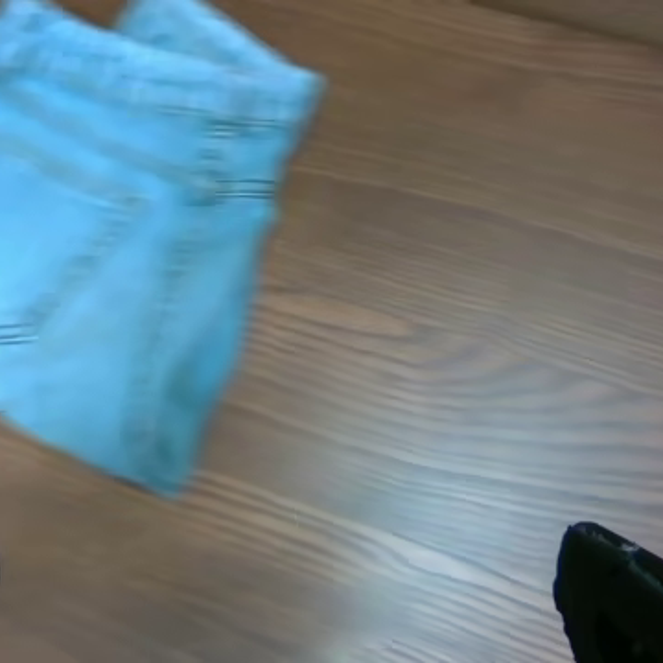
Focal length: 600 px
Quick one: fingertip distance to the denim shorts near (54, 240) (cm)?
Answer: 29.6
